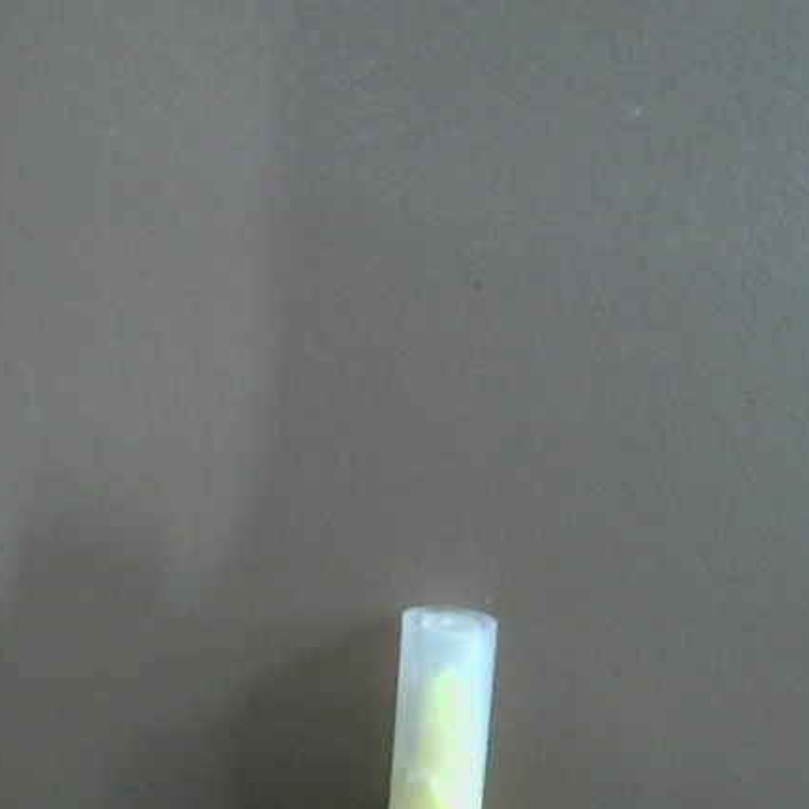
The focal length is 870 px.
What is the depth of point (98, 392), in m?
0.148
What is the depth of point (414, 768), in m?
0.141
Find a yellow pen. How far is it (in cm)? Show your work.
Pixel: (446, 644)
Endpoints: (394, 753), (484, 759)
Apparent size = √((484 - 394)² + (759 - 753)²) = 90 px
Actual size ≈ 1.5 cm
Depth = focal length × actual size / apparent size = 870 × 1.5 / 90 = 14.5 cm
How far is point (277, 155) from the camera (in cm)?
14.4
